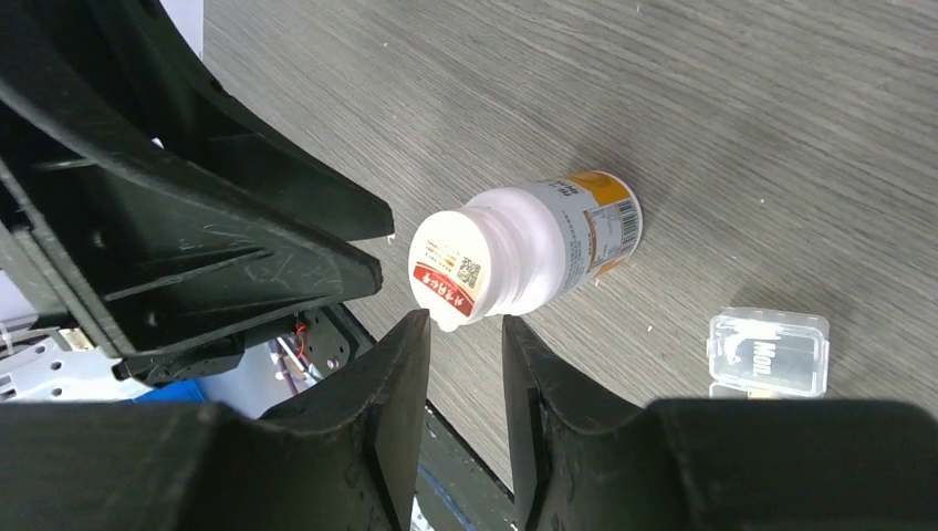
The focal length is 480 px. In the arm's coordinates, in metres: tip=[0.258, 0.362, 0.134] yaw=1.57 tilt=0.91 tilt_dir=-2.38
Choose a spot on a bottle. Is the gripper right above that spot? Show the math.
Bottle: at (506, 251)
Spot straight below the gripper: (478, 314)
Error right in the picture ≈ 0.003 m
Error up in the picture ≈ 0.020 m
Picture right, in the arm's axes = (cos(yaw), sin(yaw)) = (cos(1.57), sin(1.57)) = (0.001, 1.000)
Picture up, in the arm's axes = (-sin(yaw), cos(yaw)) = (-1.000, 0.001)
Move = error right * picture right + error up * picture up = 0.003 * (0.001, 1.000) + 0.020 * (-1.000, 0.001) = (-0.020, 0.003) m
New position = tip + move = (0.258, 0.362) + (-0.020, 0.003) = (0.238, 0.365) m
Distance to move = sqrt((-0.020)^2 + 0.003^2) = 0.02022 m
Lined up (within 0.02 m)? 0.02022 >= 0.02, so no
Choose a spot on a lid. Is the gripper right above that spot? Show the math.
Lid: at (767, 345)
Spot straight below the gripper: (478, 314)
Error right in the picture ≈ 0.069 m
Error up in the picture ≈ -0.020 m
Picture right, in the arm's axes = (cos(yaw), sin(yaw)) = (cos(1.57), sin(1.57)) = (0.001, 1.000)
Picture up, in the arm's axes = (-sin(yaw), cos(yaw)) = (-1.000, 0.001)
Move = error right * picture right + error up * picture up = 0.069 * (0.001, 1.000) + (-0.020) * (-1.000, 0.001) = (0.020, 0.069) m
New position = tip + move = (0.258, 0.362) + (0.020, 0.069) = (0.278, 0.431) m
Distance to move = sqrt(0.020^2 + 0.069^2) = 0.072 m
Lined up (within 0.02 m)? 0.072 >= 0.02, so no
